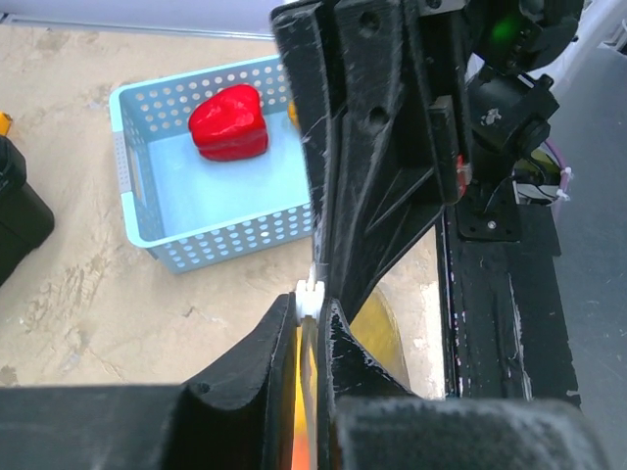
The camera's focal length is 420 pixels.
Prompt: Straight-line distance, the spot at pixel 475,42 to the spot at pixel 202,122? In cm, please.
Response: Roughly 33.6 centimeters.

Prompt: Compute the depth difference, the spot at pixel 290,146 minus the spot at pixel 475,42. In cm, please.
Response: 31.0 centimeters, approximately.

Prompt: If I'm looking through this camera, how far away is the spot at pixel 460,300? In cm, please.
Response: The camera is 43.0 centimeters from the spot at pixel 460,300.

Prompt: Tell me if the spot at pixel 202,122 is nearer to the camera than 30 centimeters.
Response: no

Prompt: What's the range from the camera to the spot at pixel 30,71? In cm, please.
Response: About 60.9 centimeters from the camera.

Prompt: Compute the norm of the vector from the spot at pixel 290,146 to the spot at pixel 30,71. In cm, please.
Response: 39.5 centimeters or so.

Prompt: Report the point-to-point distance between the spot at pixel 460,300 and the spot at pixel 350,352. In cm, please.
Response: Looks like 36.9 centimeters.

